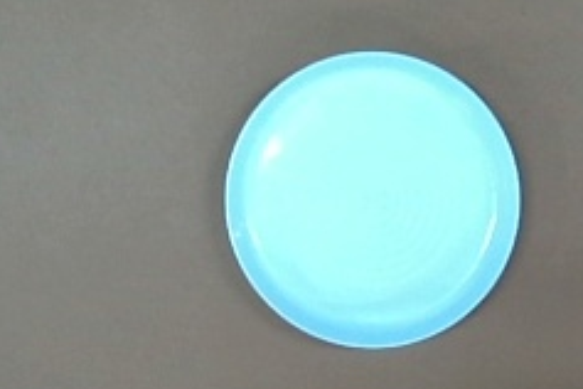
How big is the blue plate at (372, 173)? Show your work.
Physical span ≈ 18.6 cm
Edge pixels: (373, 52), (373, 348)
Apparent span = 348 − 52 = 296 px
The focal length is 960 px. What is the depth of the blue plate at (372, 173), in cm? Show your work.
Depth = focal length × physical span / apparent span = 960 × 18.6 / 296 = 60.3 cm
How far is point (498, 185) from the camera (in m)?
0.611
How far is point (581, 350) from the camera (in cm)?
64.5
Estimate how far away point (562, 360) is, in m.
0.645
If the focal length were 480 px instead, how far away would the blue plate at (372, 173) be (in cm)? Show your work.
Depth = focal length × physical span / apparent span = 480 × 18.6 / 296 = 30.2 cm
